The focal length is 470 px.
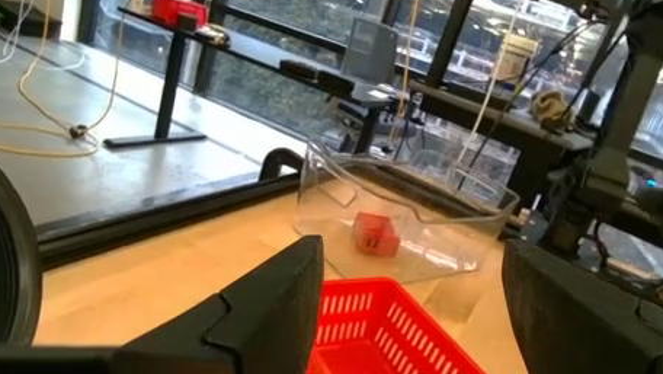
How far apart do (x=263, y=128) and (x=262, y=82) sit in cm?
39.7

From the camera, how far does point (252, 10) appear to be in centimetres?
392.8

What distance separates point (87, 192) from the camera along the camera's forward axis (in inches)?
91.73

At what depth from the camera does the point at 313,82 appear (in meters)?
2.160

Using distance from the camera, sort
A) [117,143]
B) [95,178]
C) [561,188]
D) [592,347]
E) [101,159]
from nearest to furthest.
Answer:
[592,347] < [561,188] < [95,178] < [101,159] < [117,143]

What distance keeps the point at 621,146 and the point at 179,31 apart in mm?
2364

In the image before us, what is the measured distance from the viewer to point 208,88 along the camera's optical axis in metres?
4.265

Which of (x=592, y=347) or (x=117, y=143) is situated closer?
(x=592, y=347)

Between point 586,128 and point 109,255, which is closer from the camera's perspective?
point 109,255

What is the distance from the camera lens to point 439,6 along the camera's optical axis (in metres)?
3.223

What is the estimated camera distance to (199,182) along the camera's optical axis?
2812 millimetres

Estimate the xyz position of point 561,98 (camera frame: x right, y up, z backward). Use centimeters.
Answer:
(64.3, 24.7, -125.8)

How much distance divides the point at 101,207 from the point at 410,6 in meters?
2.389

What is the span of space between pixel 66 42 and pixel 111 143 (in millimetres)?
2548

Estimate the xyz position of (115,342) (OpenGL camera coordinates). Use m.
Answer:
(-0.146, -0.105, -0.333)

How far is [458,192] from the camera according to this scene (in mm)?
766

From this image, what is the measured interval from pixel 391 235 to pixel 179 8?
97.12 inches

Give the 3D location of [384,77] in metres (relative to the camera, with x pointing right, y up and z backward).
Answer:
(0.360, 0.733, -3.130)

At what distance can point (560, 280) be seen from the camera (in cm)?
7.9

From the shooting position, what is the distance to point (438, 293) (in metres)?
0.523

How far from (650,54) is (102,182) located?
8.028ft

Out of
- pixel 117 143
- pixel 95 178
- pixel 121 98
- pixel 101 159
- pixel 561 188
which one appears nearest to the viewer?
pixel 561 188

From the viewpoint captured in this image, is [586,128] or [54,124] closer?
[586,128]
